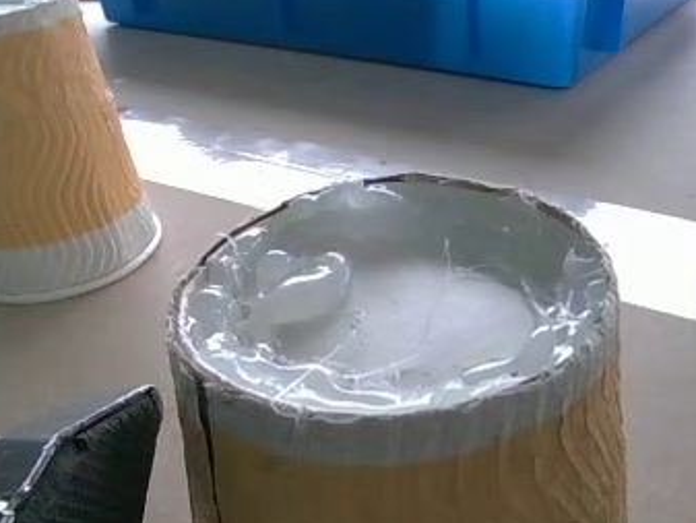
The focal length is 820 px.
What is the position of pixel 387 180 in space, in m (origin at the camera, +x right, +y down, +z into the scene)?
(0.006, -0.011, 0.118)

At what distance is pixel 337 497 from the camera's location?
0.087 m

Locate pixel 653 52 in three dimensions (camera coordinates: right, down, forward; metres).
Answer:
(0.157, -0.107, 0.420)

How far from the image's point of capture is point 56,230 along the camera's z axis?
25.9cm

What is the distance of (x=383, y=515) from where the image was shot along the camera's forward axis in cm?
8.7

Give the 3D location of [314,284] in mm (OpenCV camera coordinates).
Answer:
(-4, 3, 103)

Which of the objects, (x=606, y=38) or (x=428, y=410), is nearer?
(x=428, y=410)

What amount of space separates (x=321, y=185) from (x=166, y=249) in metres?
0.067

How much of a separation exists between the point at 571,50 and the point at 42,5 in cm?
22.7

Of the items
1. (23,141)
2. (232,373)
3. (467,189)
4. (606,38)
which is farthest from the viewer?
(606,38)

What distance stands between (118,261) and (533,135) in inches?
6.97

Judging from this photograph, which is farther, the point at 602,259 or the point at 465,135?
the point at 465,135

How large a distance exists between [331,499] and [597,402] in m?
0.033

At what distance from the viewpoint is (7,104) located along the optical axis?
247mm

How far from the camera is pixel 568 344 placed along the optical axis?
89 mm

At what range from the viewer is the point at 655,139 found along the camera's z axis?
0.329 metres

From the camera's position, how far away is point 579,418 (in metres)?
0.093

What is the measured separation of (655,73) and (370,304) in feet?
1.121

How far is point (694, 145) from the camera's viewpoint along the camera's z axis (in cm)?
31.9

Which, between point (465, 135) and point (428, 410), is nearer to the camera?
point (428, 410)

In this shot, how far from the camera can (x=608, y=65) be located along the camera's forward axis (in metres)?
0.408

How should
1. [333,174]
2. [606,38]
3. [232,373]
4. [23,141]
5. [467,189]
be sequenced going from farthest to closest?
[606,38], [333,174], [23,141], [467,189], [232,373]
